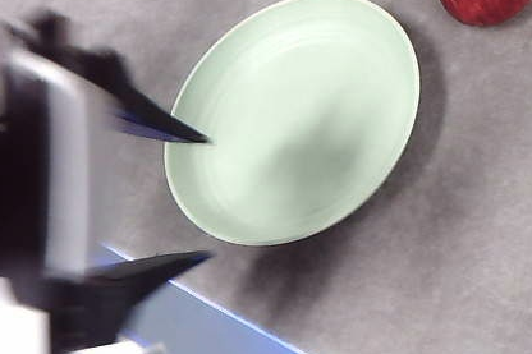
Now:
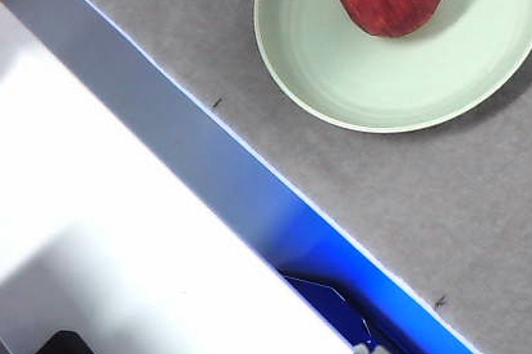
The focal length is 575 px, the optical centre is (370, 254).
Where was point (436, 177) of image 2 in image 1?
[364, 266]
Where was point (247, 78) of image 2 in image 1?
[176, 227]
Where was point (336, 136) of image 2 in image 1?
[265, 255]
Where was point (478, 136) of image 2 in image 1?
[395, 215]
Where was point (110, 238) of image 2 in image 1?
out of view
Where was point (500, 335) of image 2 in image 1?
out of view
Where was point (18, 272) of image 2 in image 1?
out of view
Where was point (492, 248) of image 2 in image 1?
[435, 321]
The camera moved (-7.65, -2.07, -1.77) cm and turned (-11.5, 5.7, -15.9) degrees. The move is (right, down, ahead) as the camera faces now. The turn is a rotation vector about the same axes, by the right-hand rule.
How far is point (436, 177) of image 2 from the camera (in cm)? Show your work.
In image 1: (364, 266)
Lens distortion: small
Corrected for the turn = (364, 266) rotated by (11.5, -5.7, 15.9) degrees = (320, 140)
Disparity in x = 320 - 436 = -116 px
Pixels from centre = 320 - 370 = -50 px
Depth = (focal length × move right - pixels from centre × move ahead) / disparity = (575 × (-7.65) - (-50) × (-1.77)) / (-116) = (-4398.75 - 88.5) / (-116) = -4487.25 / (-116) = 38.7 cm
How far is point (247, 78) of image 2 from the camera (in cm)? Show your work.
In image 1: (176, 227)
Lens distortion: small
Corrected for the turn = (176, 227) rotated by (11.5, -5.7, 15.9) degrees = (134, 41)
Disparity in x = 134 - 247 = -113 px
Pixels from centre = 134 - 370 = -236 px
Depth = (focal length × move right - pixels from centre × move ahead) / disparity = (575 × (-7.65) - (-236) × (-1.77)) / (-113) = (-4398.75 - 417.72) / (-113) = -4816.47 / (-113) = 42.6 cm
